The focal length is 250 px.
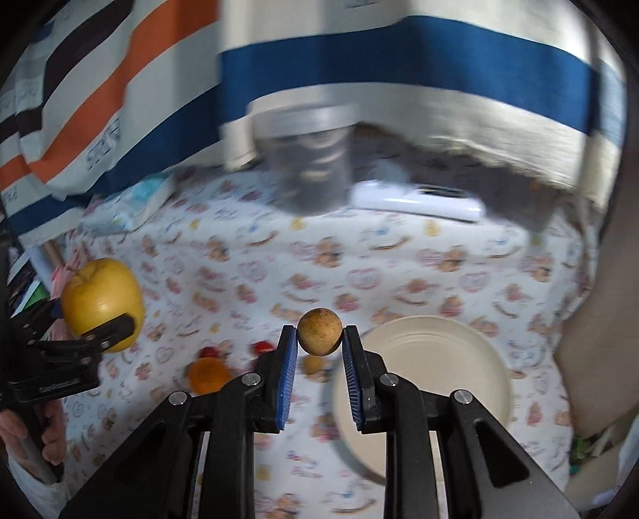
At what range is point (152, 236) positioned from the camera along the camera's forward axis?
284 mm

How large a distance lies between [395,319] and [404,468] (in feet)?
0.807

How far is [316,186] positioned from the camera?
0.225 m

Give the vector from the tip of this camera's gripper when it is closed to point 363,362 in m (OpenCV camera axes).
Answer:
(0.015, -0.002, -0.044)

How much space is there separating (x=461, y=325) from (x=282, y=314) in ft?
0.751

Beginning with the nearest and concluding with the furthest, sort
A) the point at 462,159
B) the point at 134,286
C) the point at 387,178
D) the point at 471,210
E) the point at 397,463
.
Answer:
the point at 397,463 → the point at 134,286 → the point at 471,210 → the point at 387,178 → the point at 462,159

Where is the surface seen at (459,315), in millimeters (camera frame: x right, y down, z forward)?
(175, 58, 268)

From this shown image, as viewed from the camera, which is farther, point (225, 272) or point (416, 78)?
point (225, 272)

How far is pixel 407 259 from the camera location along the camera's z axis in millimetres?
242

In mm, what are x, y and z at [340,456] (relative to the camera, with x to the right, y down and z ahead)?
(20, 178, 182)

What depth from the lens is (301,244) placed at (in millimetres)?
252

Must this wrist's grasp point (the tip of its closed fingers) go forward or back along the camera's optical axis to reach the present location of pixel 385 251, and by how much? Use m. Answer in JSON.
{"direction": "forward", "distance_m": 0.111}

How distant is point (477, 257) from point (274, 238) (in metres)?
0.219

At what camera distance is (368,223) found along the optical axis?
9.07 inches

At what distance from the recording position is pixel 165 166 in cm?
26.4

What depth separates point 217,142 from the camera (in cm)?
25.1

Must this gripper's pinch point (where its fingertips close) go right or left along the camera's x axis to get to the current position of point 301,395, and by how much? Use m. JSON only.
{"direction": "left", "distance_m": 0.021}

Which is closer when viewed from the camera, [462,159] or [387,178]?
[387,178]

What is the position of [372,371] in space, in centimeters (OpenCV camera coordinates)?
(1.9, 3.7, 8.2)

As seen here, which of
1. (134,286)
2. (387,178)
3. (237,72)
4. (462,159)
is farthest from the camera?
(462,159)

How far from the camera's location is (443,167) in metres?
0.287

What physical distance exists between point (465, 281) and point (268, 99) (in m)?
0.301

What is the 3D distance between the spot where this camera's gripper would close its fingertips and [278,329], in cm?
20.0

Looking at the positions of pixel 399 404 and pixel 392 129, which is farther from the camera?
pixel 392 129

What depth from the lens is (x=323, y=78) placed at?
217 mm

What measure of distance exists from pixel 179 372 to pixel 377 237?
29.3 cm

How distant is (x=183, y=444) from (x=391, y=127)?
273 millimetres
